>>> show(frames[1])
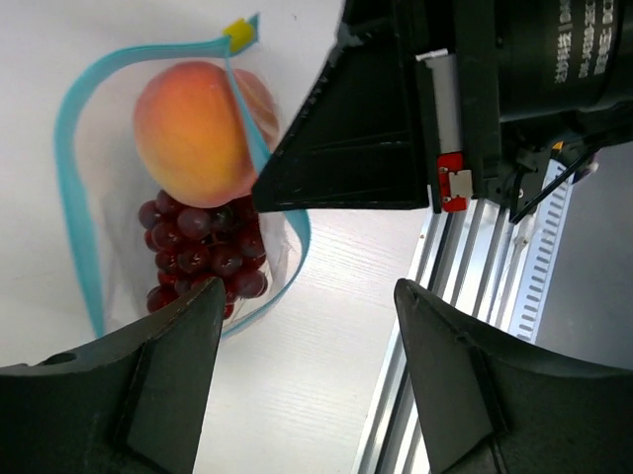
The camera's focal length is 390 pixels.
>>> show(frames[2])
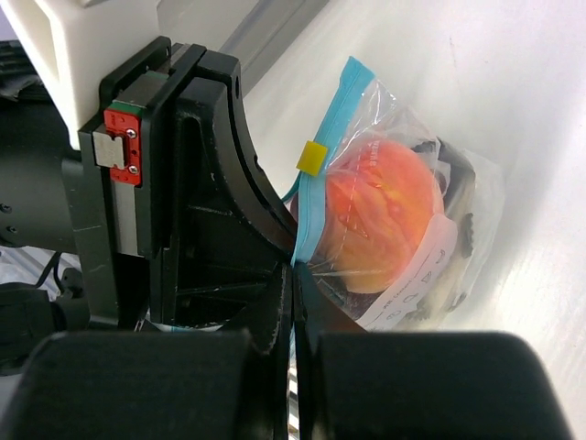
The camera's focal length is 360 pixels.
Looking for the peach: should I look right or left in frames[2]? Right
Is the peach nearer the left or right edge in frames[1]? Left
